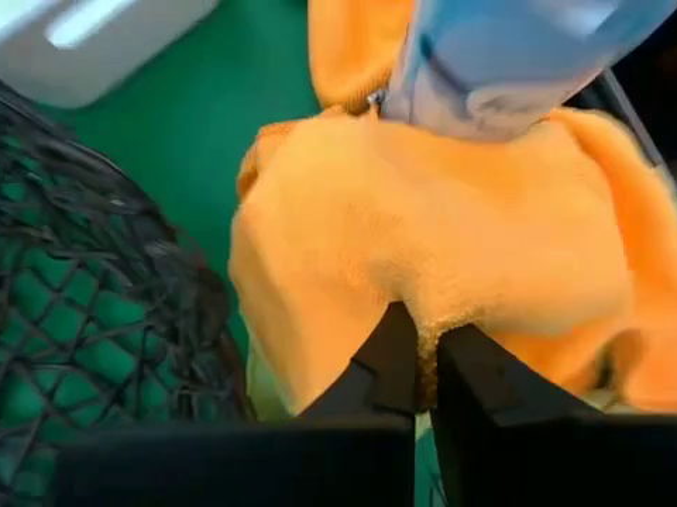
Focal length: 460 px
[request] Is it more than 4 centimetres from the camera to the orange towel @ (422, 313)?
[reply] yes
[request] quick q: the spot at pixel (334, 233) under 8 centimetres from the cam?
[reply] no
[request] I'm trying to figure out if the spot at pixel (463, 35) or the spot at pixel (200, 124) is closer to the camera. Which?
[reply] The spot at pixel (463, 35), by the look of it.
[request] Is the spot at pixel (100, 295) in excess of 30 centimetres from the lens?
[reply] no
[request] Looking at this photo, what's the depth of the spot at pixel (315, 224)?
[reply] 12.7 centimetres, roughly.
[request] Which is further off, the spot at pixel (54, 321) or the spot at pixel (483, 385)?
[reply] Farther: the spot at pixel (54, 321)
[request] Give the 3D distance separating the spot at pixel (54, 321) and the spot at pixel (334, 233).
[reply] The distance is about 20.0 centimetres.
